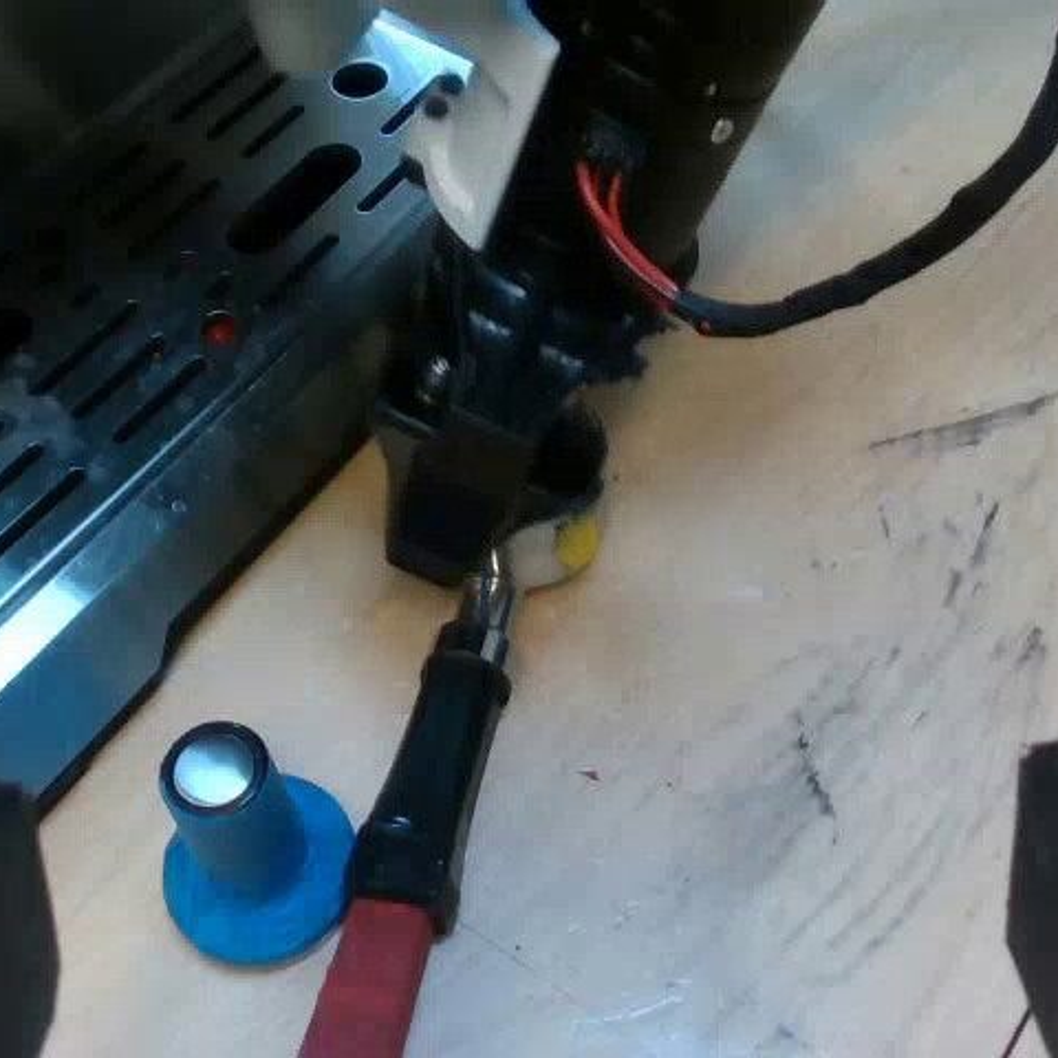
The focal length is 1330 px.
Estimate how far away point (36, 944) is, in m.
0.115
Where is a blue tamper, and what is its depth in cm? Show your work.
Location: (256, 849)
Endpoints: (168, 845), (351, 838)
Span in the image = sqrt((351 - 168)**2 + (845 - 838)**2) = 183 px
Actual span ~ 4.7 cm
Depth = focal length * actual span / span in the image = 1330 * 4.7 / 183 = 34.2 cm
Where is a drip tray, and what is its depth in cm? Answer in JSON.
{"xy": [56, 430], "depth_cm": 37.2}
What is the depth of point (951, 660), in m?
0.387
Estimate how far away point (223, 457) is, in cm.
37.1
